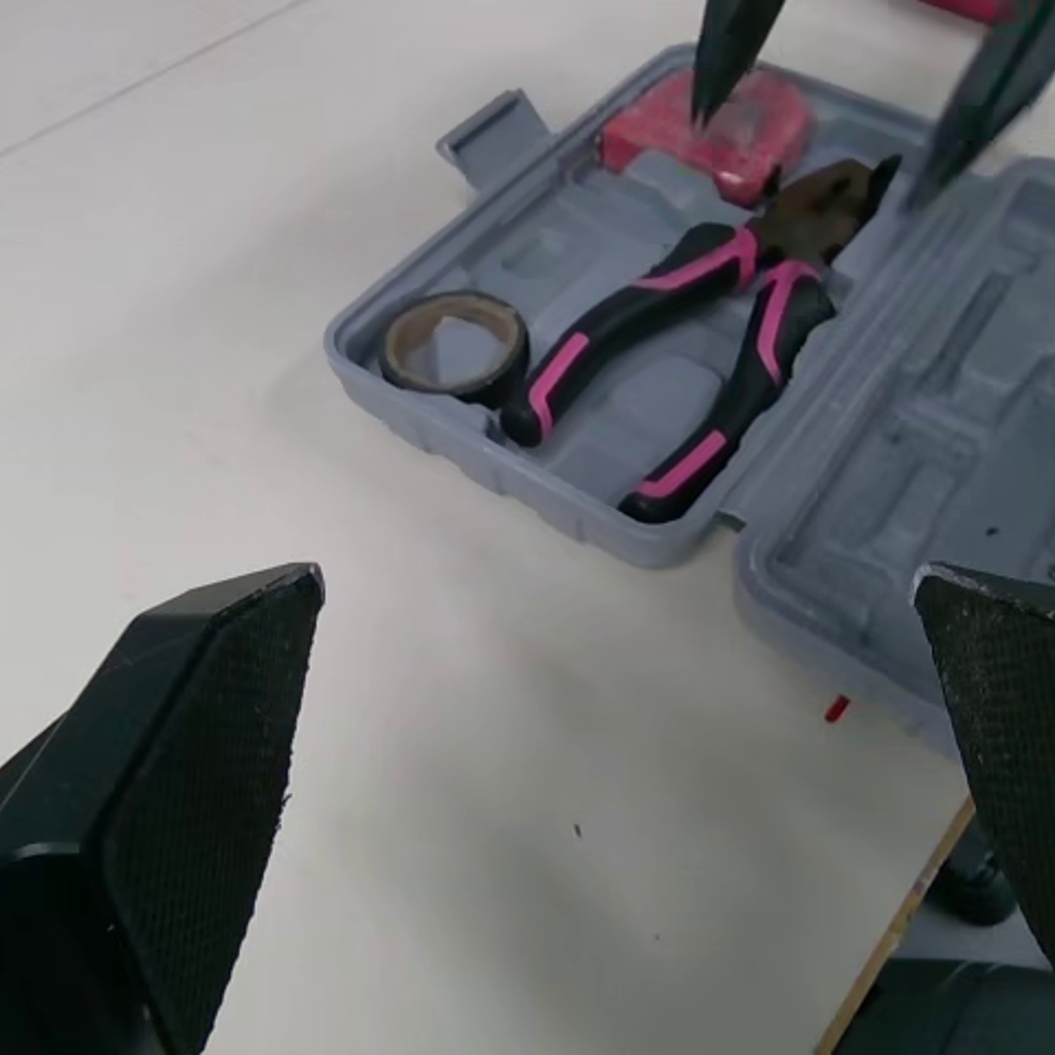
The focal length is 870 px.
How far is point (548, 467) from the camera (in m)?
0.233
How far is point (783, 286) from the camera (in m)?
0.250
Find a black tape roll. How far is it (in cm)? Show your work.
Position in the image: (412, 328)
Edge pixels: (387, 328), (528, 359)
Apparent span = sqrt((528 - 387)^2 + (359 - 328)^2) = 144 px
Physical span: about 4.3 cm
Depth = focal length * physical span / apparent span = 870 * 4.3 / 144 = 26.0 cm
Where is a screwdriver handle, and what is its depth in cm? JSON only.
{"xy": [708, 264], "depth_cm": 25.4}
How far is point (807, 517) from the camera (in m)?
0.212
